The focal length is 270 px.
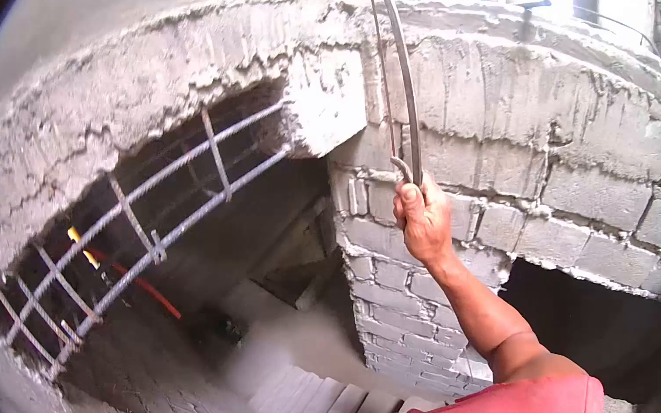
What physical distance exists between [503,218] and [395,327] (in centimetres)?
107.5

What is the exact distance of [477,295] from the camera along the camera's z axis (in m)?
0.33

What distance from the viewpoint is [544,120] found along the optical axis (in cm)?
50.0

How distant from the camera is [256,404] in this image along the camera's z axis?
68.28 inches

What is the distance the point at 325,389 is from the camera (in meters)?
1.67

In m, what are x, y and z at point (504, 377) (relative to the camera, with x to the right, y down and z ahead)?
(0.201, 0.203, 0.217)

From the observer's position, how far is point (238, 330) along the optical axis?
9.119ft

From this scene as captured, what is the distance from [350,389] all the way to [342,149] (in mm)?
1607

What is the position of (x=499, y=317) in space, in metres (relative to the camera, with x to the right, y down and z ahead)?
(0.249, 0.166, 0.315)

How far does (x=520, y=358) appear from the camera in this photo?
227 mm

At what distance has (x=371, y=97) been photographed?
2.450 ft

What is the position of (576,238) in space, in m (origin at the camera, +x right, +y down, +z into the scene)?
(0.802, 0.095, 0.592)

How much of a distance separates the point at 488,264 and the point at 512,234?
0.617 ft

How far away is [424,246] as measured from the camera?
0.31 metres

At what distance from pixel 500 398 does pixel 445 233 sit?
21.5cm

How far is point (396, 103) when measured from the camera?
0.71m
